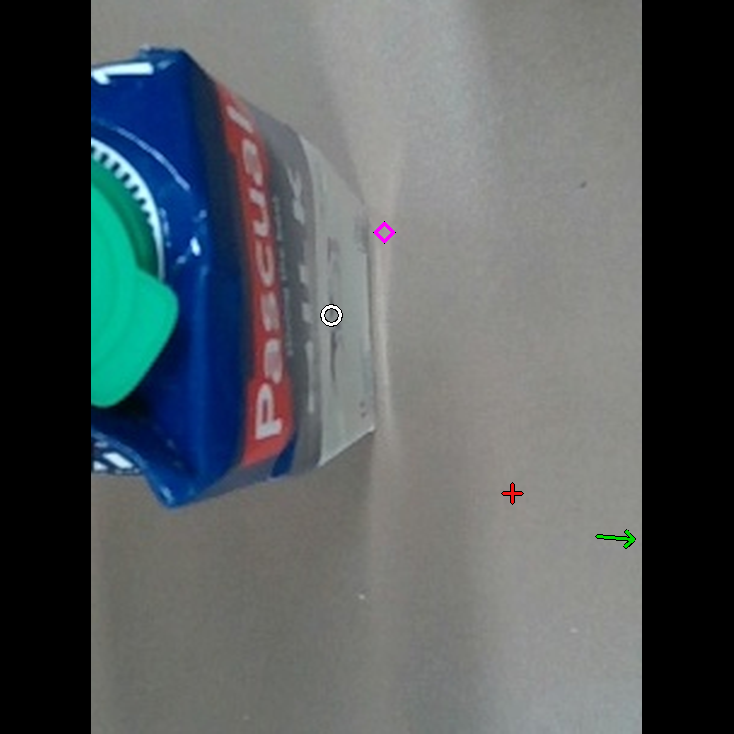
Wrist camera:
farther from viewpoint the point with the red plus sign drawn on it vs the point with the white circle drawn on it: The point with the red plus sign drawn on it
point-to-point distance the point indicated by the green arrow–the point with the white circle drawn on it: 15.0cm
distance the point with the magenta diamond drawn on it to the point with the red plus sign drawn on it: 9.5cm
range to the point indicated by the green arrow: 30.1cm
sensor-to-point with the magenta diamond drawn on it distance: 30.7cm
